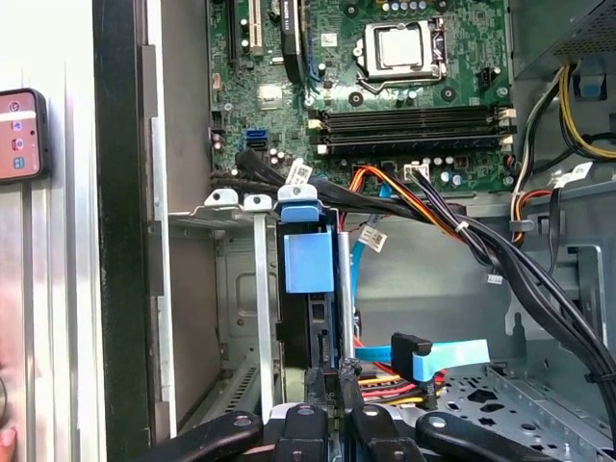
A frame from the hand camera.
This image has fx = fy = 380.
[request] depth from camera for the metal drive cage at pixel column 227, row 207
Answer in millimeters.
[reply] 179 millimeters
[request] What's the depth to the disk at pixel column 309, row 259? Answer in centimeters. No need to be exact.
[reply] 17 centimeters
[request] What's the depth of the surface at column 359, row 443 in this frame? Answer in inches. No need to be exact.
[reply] 4 inches
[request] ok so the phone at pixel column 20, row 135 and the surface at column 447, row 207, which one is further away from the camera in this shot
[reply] the phone at pixel column 20, row 135
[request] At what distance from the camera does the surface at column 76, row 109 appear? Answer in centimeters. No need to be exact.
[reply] 34 centimeters
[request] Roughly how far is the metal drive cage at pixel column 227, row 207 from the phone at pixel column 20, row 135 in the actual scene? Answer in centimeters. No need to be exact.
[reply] 27 centimeters
